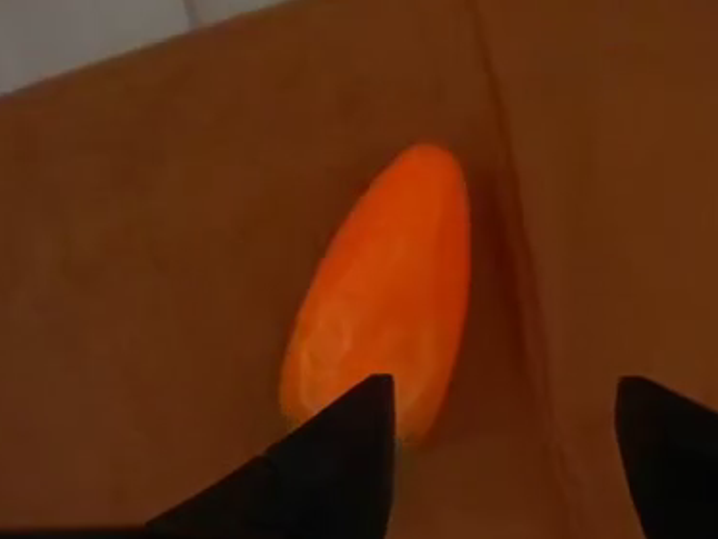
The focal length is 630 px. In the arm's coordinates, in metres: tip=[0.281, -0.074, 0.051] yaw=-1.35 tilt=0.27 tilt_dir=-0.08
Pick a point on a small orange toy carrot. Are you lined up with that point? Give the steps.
Small orange toy carrot: at (376, 297)
Going straight down, the gripper lands at: (471, 351)
Offset right in the picture ≈ -0.025 m
Offset up in the picture ≈ 0.018 m
Picture right, in the arm's axes = (cos(yaw), sin(yaw)) = (cos(-1.35), sin(-1.35)) = (0.219, -0.976)
Picture up, in the arm's axes = (-sin(yaw), cos(yaw)) = (0.976, 0.219)
Move = offset right * picture right + offset up * picture up = -0.025 * (0.219, -0.976) + 0.018 * (0.976, 0.219) = (0.012, 0.028) m
Goal = tip + move = (0.281, -0.074) + (0.012, 0.028) = (0.293, -0.046) m
Distance to move = sqrt(0.012^2 + 0.028^2) = 0.030 m
Lined up (within 0.02 m)? 0.030 >= 0.02, so no
